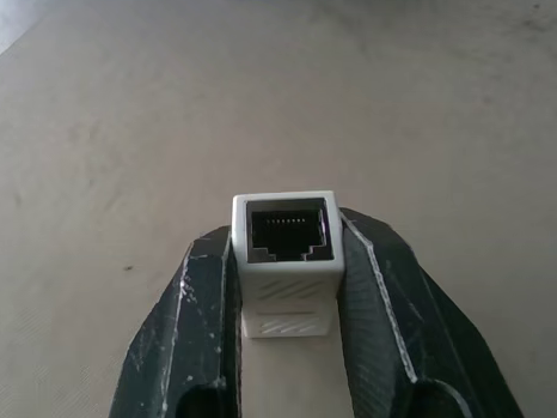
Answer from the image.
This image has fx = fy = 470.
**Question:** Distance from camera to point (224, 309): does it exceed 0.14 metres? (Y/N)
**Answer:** N

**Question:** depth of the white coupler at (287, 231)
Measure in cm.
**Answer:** Around 9.6 centimetres

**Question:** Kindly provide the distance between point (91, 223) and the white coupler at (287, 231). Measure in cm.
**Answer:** Around 5.5 centimetres

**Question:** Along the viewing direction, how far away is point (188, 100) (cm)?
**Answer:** Around 14.6 centimetres

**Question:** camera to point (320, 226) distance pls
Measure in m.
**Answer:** Around 0.092 metres

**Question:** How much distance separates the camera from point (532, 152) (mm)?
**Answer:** Around 144 millimetres

